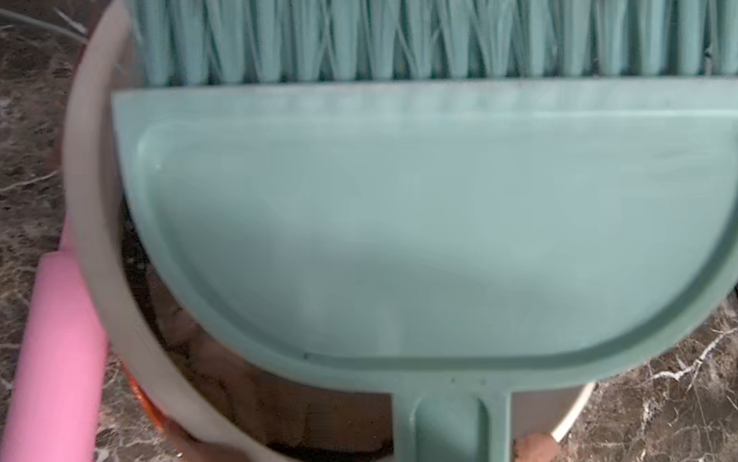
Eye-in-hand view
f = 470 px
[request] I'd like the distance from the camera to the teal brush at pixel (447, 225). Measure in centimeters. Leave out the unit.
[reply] 8.2
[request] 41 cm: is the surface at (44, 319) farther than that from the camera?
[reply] no
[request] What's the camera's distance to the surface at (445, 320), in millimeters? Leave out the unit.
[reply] 83
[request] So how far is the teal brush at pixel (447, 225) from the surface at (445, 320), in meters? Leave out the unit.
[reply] 0.016
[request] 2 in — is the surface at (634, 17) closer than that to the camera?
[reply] no
